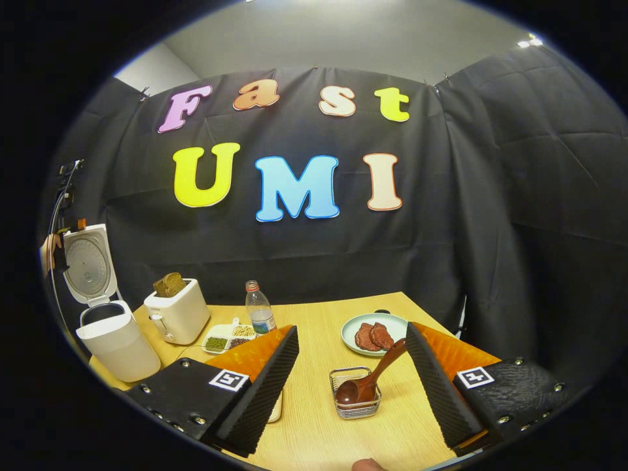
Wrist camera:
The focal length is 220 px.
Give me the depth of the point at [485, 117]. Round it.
About 59 cm from the camera.
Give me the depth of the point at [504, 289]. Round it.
About 56 cm from the camera.
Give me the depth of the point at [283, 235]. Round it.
About 86 cm from the camera.
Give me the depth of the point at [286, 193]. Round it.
About 85 cm from the camera.
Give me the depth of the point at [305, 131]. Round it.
About 82 cm from the camera.
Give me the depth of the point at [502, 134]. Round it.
About 52 cm from the camera.
